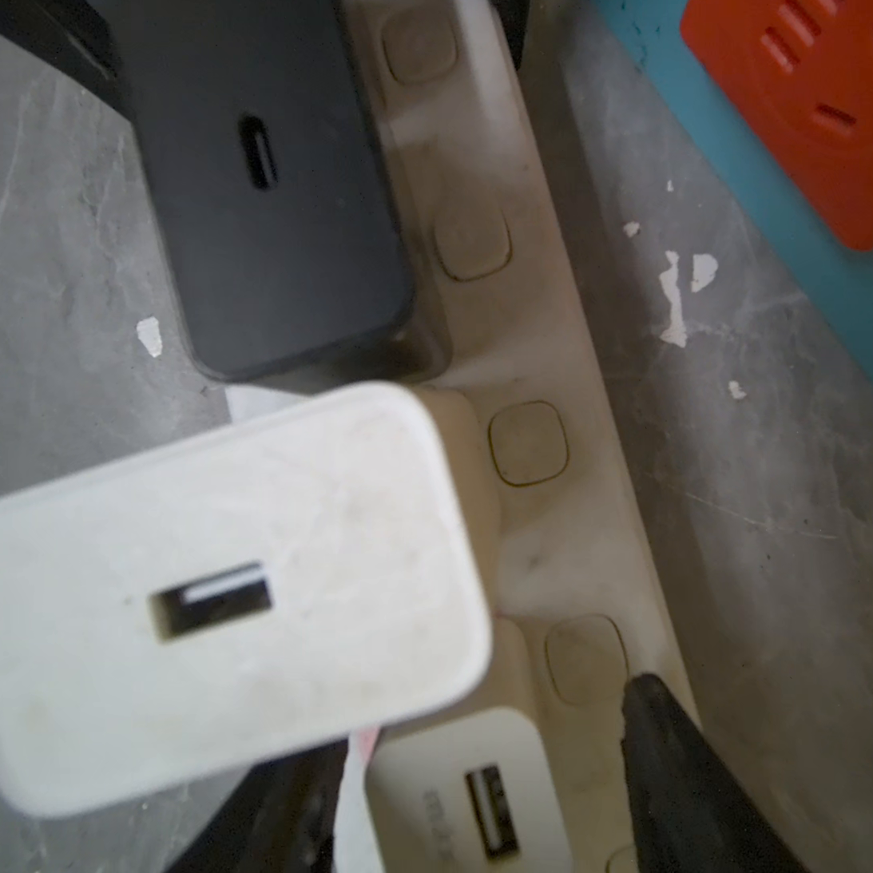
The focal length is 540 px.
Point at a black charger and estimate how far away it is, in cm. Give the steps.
Pixel: (267, 164)
Edges: (148, 182), (374, 124)
Apparent size = sqrt((374 - 148)^2 + (182 - 124)^2) = 233 px
Real size ≈ 2.8 cm
Distance from the camera = focal length * real size / apparent size = 540 * 2.8 / 233 = 6.5 cm
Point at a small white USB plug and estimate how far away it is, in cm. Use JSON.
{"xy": [465, 807], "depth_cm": 7.5}
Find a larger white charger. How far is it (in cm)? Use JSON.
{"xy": [212, 604], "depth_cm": 5.5}
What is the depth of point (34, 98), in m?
0.15
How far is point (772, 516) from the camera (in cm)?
13.6
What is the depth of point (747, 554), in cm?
13.6
